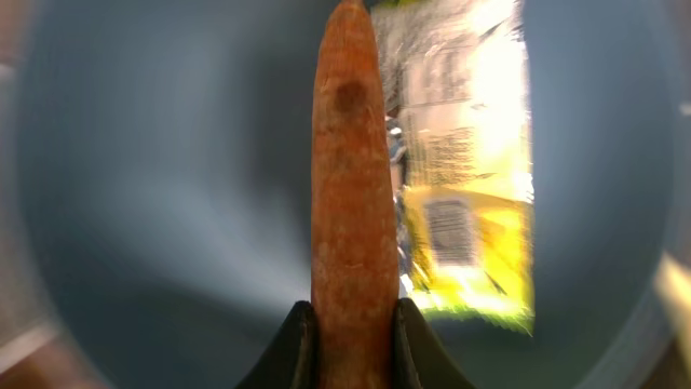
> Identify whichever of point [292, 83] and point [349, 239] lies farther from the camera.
point [292, 83]
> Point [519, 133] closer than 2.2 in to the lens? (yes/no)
no
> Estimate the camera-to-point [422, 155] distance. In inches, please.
5.2
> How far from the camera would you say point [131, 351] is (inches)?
4.4
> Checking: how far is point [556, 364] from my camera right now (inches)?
4.8
